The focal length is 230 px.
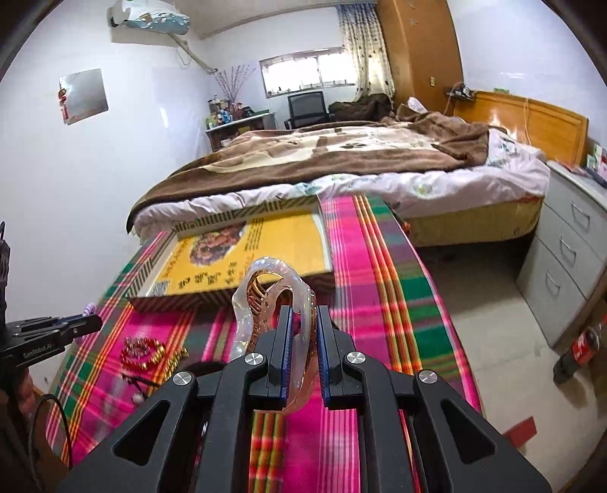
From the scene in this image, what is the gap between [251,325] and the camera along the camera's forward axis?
0.119 metres

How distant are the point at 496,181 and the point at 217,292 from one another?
91.4 cm

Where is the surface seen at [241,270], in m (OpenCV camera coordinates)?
(-0.091, 0.025, 0.346)

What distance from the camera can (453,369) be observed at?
0.169 m

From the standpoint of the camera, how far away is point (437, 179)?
2.129 ft

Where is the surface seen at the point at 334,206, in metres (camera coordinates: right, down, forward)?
(0.067, -0.098, 0.468)

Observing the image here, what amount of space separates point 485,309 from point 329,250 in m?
0.792

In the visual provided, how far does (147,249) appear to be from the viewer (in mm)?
485

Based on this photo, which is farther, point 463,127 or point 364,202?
point 463,127

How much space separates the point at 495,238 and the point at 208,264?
0.951m

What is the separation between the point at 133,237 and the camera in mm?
1384

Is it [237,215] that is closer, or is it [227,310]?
[227,310]

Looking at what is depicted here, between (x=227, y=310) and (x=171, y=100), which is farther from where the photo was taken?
(x=171, y=100)

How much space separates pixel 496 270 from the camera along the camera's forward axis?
2.615 feet

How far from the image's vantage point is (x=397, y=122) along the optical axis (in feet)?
5.172

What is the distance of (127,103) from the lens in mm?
1146

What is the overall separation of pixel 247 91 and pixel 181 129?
1.058 m

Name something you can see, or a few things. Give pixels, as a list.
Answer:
- bead bracelet [142, 351]
